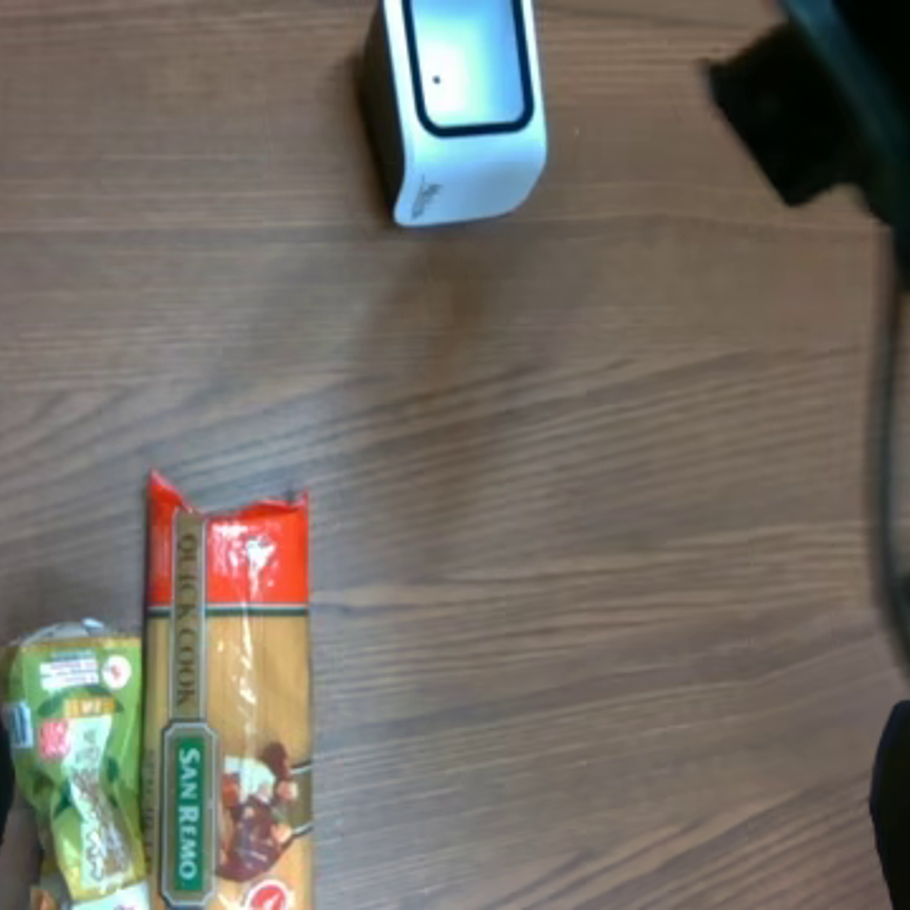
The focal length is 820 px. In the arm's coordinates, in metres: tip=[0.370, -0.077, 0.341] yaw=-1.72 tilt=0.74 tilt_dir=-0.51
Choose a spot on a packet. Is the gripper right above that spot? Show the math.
Packet: pixel (226, 618)
Going straight down, the gripper lands at: (216, 670)
Gap right in the picture ≈ 0.004 m
Gap up in the picture ≈ 0.024 m
Picture right, in the arm's axes = (cos(yaw), sin(yaw)) = (cos(-1.72), sin(-1.72)) = (-0.149, -0.989)
Picture up, in the arm's axes = (-sin(yaw), cos(yaw)) = (0.989, -0.149)
Move = gap right · picture right + gap up · picture up = 0.004 · (-0.149, -0.989) + 0.024 · (0.989, -0.149) = (0.023, -0.008) m
New position = tip + move = (0.370, -0.077) + (0.023, -0.008) = (0.393, -0.085) m
Length of the move = √(0.023² + (-0.008)²) = 0.024 m
Lined up (within 0.02 m)? 0.024 ≥ 0.02, so no
